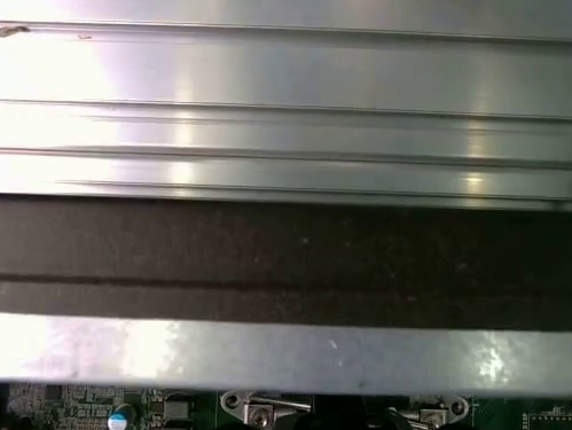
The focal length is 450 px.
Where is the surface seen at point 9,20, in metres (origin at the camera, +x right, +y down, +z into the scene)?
(-0.136, -0.096, 0.222)

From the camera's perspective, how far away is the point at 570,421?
7.38 inches

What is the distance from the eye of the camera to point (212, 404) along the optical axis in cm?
19.2

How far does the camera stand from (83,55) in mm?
221

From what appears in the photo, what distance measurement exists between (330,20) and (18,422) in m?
0.225

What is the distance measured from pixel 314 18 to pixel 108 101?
108mm

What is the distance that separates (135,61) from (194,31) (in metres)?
0.032

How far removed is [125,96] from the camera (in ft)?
0.722

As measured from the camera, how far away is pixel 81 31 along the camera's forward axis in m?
0.222

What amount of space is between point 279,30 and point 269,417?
17.6cm

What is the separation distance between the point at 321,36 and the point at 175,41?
0.235 feet

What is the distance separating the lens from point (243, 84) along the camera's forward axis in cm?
21.8

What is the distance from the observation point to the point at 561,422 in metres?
0.188

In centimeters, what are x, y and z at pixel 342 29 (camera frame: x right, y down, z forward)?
(2.7, -9.1, 21.7)

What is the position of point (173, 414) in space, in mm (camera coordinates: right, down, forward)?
(-45, 81, 187)

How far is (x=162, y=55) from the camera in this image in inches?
8.70

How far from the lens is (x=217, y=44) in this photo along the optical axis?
0.221m

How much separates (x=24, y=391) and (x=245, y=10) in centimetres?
19.8
